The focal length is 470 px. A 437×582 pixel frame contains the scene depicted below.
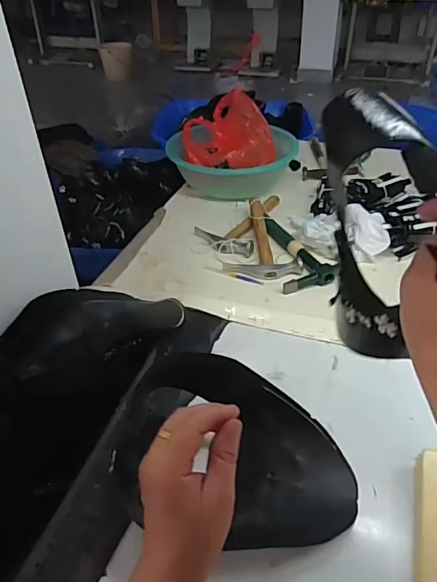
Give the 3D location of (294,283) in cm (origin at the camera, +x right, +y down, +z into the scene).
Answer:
(13.2, -1.3, 80.0)

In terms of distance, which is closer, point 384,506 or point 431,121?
point 384,506

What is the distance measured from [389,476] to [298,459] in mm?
92

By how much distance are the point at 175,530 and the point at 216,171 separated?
0.86m

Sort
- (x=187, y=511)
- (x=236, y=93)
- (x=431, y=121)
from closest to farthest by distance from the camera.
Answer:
1. (x=187, y=511)
2. (x=236, y=93)
3. (x=431, y=121)

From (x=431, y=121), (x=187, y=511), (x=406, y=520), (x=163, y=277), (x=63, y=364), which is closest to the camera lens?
(x=187, y=511)

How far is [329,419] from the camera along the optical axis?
527 millimetres

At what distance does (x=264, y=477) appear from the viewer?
1.521 feet

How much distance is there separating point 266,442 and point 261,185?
0.71 metres

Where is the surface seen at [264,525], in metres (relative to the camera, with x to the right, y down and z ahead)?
(0.042, 0.214, 0.431)

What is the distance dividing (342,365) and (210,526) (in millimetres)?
312

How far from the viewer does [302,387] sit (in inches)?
22.23

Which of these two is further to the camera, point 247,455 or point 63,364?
point 63,364

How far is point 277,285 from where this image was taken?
817mm

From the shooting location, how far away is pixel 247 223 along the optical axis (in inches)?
37.66

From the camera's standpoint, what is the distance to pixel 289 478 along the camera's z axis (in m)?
0.47

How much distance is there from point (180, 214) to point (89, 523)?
0.69m

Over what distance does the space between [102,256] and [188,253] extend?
0.941 feet

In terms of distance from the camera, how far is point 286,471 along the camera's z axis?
1.542ft

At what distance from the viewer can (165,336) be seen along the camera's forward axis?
0.63 meters

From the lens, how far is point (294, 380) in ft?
1.88

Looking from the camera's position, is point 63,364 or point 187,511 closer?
point 187,511

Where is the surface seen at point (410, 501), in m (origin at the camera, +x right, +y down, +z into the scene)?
(0.184, 0.201, 0.445)
